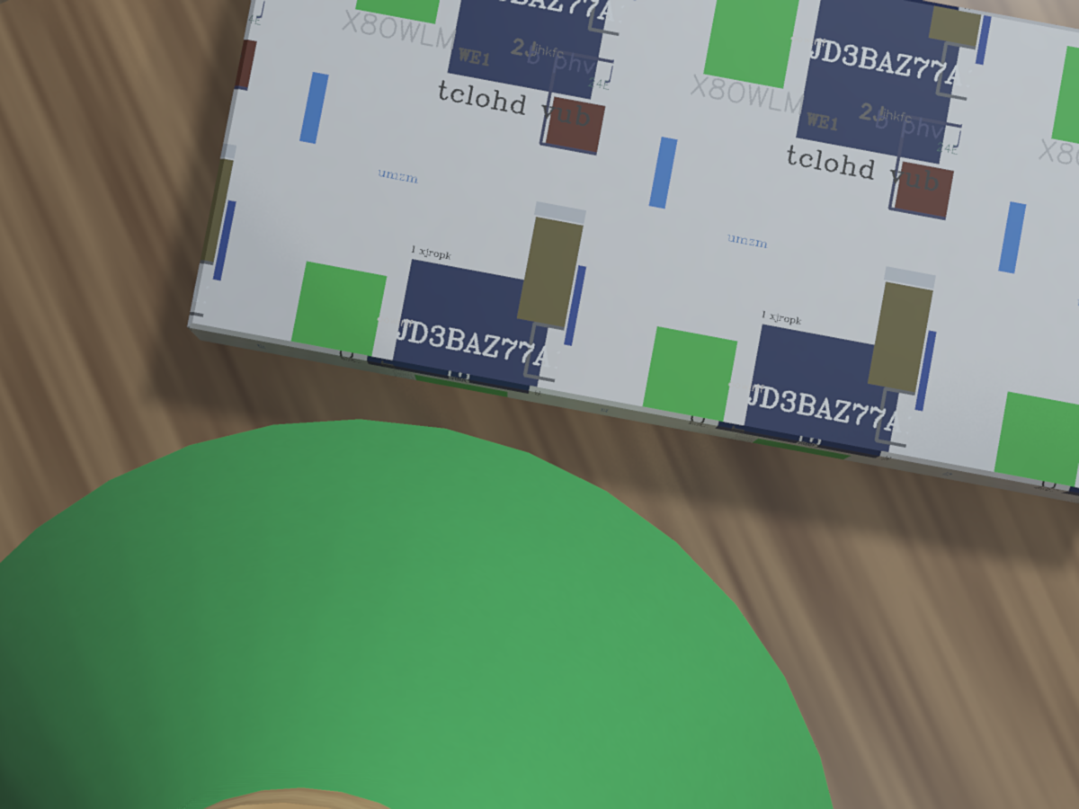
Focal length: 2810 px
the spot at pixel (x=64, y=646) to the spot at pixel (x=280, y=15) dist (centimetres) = 25.4
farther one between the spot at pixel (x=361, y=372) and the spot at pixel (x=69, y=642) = spot at pixel (x=361, y=372)
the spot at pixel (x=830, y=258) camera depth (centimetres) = 46.3
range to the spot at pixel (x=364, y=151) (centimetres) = 46.4
